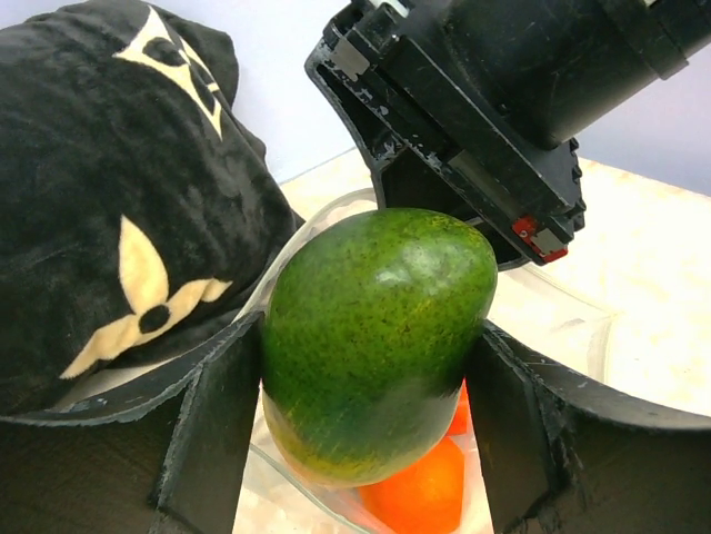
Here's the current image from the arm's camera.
(1) Does the food at (x=379, y=306) have a width larger than 3 in? Yes or no?
Solution: no
(2) What's your best estimate of how long the food at (x=379, y=306) is?
Solution: 3.3 in
(3) Give me the range from the camera to the food at (x=379, y=306).
Solution: 4.1 in
